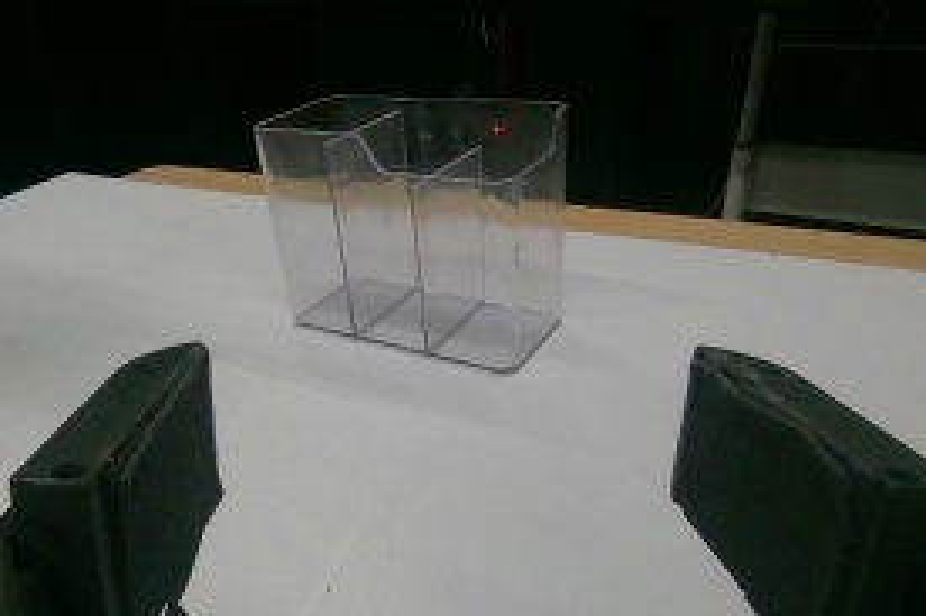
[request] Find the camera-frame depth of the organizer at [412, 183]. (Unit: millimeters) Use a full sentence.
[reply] The organizer at [412, 183] is at a depth of 292 mm.
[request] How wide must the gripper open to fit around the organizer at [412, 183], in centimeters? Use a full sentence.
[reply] The organizer at [412, 183] is roughly 13.1 cm across.
